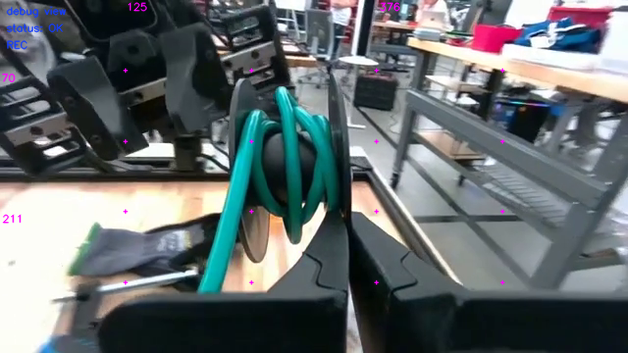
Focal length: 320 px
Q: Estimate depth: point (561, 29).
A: 1.17 m
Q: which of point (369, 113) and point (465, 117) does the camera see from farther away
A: Point (369, 113)
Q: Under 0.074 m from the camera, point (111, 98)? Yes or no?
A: No
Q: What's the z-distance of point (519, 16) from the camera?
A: 3.53 m
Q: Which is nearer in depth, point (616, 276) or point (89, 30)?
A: Point (89, 30)
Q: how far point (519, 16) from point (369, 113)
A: 1.96 m
